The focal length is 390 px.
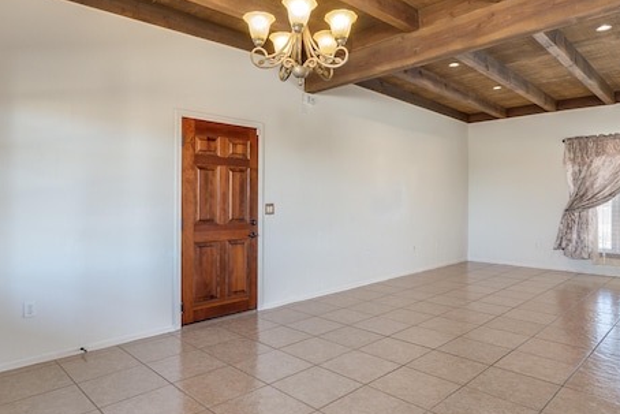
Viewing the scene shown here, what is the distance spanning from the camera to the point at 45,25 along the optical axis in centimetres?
309

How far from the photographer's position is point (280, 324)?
13.5ft

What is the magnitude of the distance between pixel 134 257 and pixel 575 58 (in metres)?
5.28

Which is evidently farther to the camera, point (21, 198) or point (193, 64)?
point (193, 64)

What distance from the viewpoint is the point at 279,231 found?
15.6 feet

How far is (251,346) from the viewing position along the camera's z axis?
3492 mm

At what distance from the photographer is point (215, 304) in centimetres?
422

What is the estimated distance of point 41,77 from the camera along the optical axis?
10.1 feet

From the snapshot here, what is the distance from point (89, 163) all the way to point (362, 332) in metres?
2.92

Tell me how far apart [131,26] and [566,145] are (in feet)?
23.2

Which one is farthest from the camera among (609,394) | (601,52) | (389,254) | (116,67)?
(389,254)

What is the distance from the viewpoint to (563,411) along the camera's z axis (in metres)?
2.46

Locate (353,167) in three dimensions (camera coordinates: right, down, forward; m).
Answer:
(0.62, -0.57, 5.69)

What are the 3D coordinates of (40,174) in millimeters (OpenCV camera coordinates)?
(-2128, -259, 3075)

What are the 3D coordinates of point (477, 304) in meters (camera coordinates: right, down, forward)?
(2.06, 1.19, 4.91)

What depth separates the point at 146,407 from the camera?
96.9 inches

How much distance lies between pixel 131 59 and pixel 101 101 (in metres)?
0.49

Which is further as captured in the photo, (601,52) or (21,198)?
(601,52)

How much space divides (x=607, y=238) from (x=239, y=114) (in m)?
6.36

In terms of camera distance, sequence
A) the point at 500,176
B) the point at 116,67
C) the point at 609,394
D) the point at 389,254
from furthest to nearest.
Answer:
the point at 500,176 > the point at 389,254 > the point at 116,67 > the point at 609,394

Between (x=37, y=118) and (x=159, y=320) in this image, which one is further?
(x=159, y=320)

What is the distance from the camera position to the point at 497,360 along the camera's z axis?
3.23 m

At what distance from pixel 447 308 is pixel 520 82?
3396 mm
